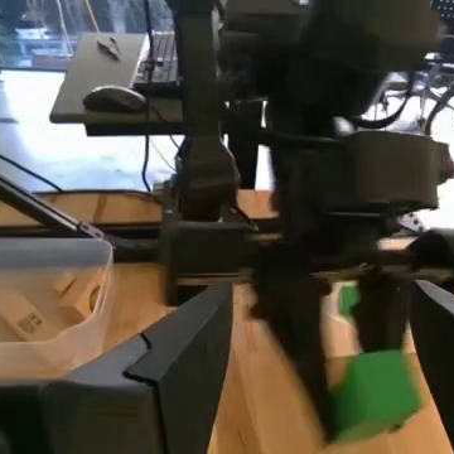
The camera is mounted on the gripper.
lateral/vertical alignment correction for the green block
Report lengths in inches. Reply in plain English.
In the plane at right angles to the fingers, the tool must move to align with the green block by 1.1 inches right and 2.8 inches down.
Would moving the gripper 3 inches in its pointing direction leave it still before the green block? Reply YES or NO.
NO
